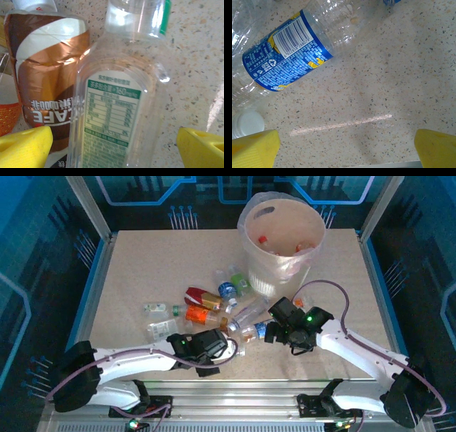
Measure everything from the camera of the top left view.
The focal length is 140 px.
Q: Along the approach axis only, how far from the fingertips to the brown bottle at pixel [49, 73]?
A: About 1.1 centimetres.
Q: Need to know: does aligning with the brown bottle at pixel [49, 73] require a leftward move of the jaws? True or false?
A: True.
